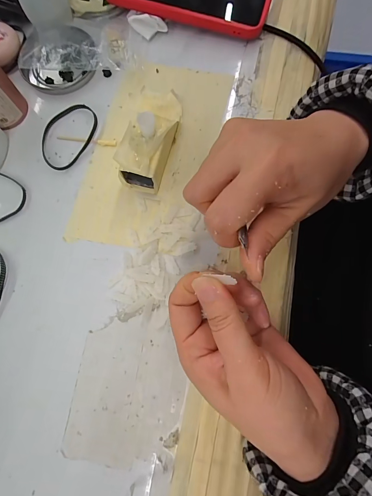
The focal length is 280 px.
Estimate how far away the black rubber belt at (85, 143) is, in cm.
27.6
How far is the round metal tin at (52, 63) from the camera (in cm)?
28.8
